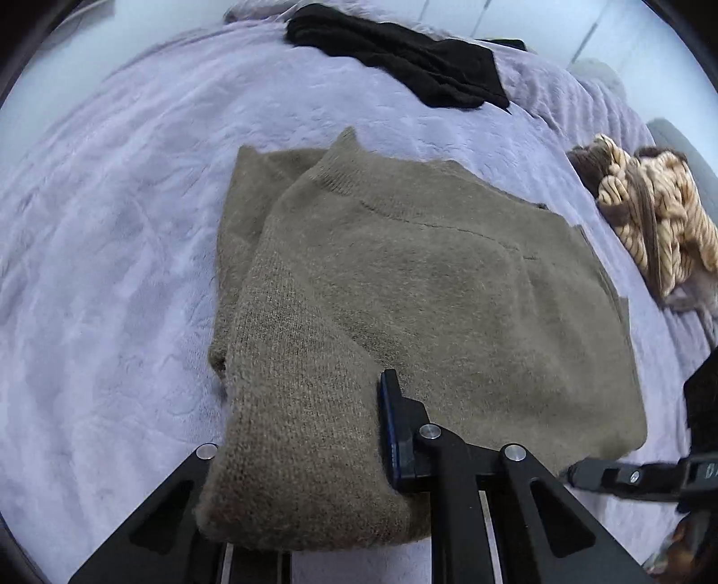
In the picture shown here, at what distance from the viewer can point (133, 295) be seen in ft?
0.431

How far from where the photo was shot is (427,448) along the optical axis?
0.241ft

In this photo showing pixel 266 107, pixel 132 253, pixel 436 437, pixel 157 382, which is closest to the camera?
pixel 436 437

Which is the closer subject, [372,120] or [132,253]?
[132,253]

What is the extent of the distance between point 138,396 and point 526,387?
0.788 feet

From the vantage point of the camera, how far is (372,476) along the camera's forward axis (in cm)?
6.9

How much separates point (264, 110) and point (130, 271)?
199mm

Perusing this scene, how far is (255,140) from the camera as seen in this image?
0.639 ft

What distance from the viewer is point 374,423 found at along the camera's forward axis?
90mm

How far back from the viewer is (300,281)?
13.7 cm

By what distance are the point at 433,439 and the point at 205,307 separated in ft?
0.444

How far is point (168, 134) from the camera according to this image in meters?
0.168

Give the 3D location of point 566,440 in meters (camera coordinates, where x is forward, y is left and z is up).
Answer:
(0.151, -0.161, -0.106)

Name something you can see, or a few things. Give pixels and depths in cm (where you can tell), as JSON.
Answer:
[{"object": "olive-brown knit sweater", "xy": [426, 279], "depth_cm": 17.0}, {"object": "black garment", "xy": [404, 59]}, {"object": "lavender bed blanket", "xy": [112, 224]}, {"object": "striped plush toy", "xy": [650, 215]}]

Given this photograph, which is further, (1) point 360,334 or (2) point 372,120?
(2) point 372,120

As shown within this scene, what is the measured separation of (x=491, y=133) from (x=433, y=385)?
1.304 ft

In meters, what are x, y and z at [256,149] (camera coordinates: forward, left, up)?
(0.191, 0.087, 0.129)

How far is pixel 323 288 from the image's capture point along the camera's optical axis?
15.1 cm
